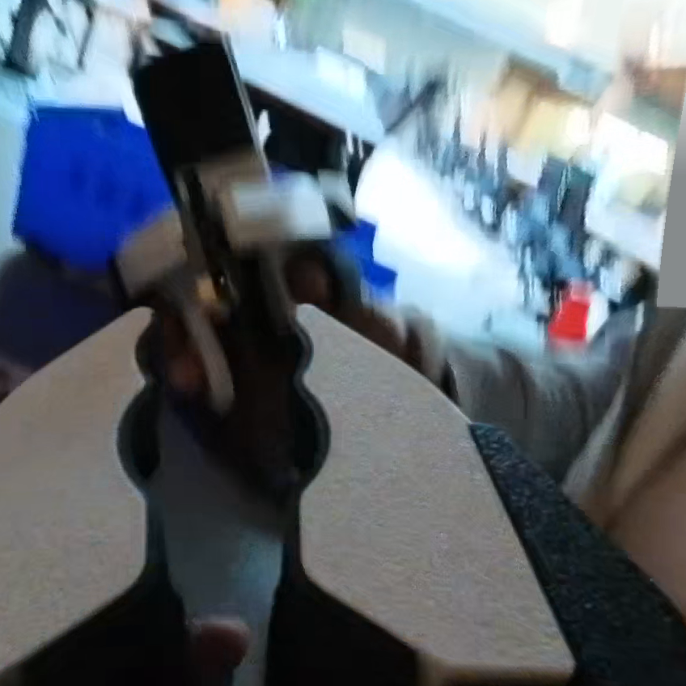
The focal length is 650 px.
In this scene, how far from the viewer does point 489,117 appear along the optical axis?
16.501 feet

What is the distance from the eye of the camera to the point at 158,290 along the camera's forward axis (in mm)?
172

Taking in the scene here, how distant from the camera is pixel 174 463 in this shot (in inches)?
13.28

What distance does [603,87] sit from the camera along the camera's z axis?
5.165 meters

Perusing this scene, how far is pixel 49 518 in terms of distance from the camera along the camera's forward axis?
7.4 centimetres

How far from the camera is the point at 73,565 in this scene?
6.9cm

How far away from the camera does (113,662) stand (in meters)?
0.066

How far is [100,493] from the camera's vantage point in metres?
0.078

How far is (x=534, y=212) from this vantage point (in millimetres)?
4620
